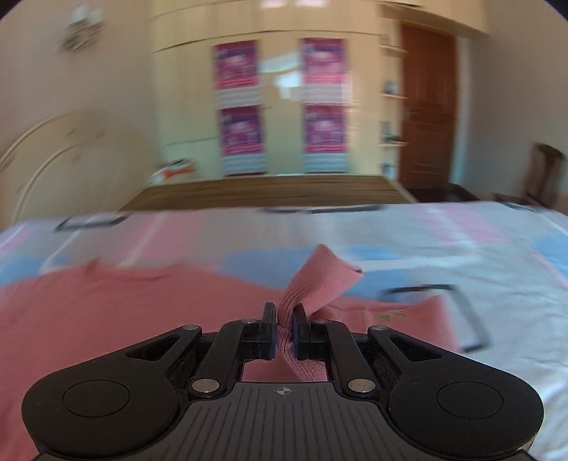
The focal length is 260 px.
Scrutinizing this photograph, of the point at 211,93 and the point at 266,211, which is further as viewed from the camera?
the point at 211,93

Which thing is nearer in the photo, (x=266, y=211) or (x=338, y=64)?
(x=266, y=211)

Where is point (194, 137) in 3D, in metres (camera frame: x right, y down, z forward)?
(-0.857, -1.033, 2.241)

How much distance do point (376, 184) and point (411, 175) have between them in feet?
4.86

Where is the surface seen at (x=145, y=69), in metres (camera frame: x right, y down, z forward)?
(-1.248, -1.582, 1.713)

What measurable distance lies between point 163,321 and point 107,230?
34.8 centimetres

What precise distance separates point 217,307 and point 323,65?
236.4cm

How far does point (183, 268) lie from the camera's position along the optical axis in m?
0.36

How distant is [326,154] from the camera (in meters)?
2.35

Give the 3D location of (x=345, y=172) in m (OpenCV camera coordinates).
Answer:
(0.578, -0.720, 2.444)

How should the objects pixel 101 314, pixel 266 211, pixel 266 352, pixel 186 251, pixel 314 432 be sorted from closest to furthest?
pixel 314 432
pixel 266 352
pixel 101 314
pixel 186 251
pixel 266 211

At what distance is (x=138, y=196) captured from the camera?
5.921 ft

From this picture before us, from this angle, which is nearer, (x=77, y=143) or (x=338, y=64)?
(x=77, y=143)

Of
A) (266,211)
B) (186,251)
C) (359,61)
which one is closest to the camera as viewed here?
(186,251)

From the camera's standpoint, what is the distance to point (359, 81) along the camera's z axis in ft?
6.50

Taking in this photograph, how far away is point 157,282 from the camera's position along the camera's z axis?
334 millimetres

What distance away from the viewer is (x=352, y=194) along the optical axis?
1.61 metres

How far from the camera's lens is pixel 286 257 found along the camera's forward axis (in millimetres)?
374

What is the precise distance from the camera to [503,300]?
10.13 inches

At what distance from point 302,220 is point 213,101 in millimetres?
2159

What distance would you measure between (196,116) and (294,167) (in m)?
1.05

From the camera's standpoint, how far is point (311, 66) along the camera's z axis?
6.307 ft

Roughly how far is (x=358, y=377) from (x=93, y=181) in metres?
1.78
